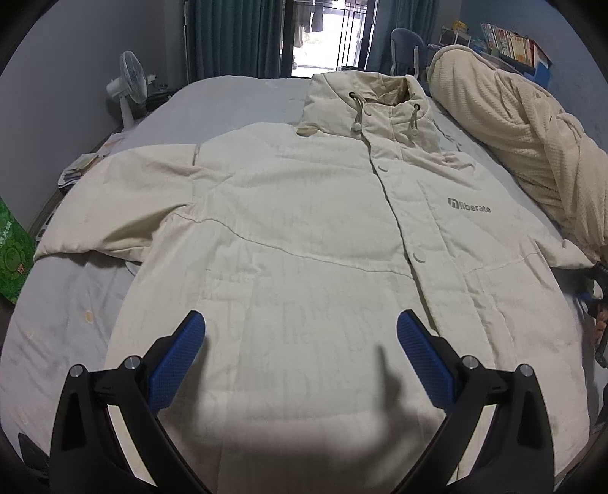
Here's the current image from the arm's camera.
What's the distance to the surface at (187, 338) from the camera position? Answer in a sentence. The surface at (187, 338) sits 89 mm from the camera.
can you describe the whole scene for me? A cream jacket is spread out on a bed with a pale grey sheet, and a thick cream blanket is bunched up on the right. Two black gripper fingers with blue pads reach in from the bottom. Behind the bed there are dark curtains, a bright doorway, a small white fan and a shelf of books.
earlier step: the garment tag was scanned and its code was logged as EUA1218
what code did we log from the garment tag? EUA1218
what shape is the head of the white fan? The head of the fan is round.
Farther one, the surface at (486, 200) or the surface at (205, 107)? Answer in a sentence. Between the surface at (486, 200) and the surface at (205, 107), the object deeper in the scene is the surface at (205, 107).
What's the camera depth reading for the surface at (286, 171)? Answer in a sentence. The range from the camera to the surface at (286, 171) is 254 mm.
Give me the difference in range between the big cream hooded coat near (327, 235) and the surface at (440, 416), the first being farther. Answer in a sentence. How much farther the big cream hooded coat near (327, 235) is than the surface at (440, 416) from the camera: 111 mm.
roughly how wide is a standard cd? A standard cd is about 12 cm across.
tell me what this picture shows It shows a cream jacket laid out on a bed in a room, with a gripper's two fingers in front of it.
